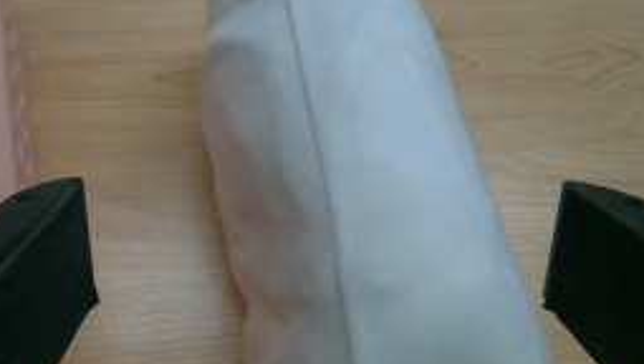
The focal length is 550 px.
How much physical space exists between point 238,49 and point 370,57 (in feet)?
0.14

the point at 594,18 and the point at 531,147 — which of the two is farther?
the point at 594,18

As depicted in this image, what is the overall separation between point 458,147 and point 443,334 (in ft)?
0.18

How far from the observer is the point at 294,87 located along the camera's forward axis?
15.2 centimetres

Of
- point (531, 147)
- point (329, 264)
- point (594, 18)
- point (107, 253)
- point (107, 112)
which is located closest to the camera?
point (329, 264)

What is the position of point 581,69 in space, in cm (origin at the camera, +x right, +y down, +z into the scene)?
(13.4, -5.8, 29.6)

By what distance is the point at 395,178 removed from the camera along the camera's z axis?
137 millimetres

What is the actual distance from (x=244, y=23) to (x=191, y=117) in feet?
0.23

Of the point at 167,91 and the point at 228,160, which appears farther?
the point at 167,91

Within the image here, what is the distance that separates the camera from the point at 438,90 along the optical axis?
0.534ft

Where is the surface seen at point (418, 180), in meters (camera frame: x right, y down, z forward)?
(0.023, 0.000, 0.138)

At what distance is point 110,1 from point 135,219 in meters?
0.11

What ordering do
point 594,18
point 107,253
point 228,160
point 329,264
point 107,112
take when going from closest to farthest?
1. point 329,264
2. point 228,160
3. point 107,253
4. point 107,112
5. point 594,18

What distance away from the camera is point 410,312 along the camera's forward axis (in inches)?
4.73

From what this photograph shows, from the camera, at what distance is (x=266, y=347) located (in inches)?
5.81

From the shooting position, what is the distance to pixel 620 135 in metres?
0.28

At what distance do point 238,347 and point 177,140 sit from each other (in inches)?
3.45

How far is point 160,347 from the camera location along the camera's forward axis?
19.2 centimetres

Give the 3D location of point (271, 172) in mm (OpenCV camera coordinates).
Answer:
(-14, -2, 149)

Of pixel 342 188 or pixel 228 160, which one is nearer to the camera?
pixel 342 188

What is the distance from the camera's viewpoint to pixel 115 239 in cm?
20.3

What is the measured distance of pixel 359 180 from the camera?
0.14 metres

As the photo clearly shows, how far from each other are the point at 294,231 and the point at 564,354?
14.7 centimetres
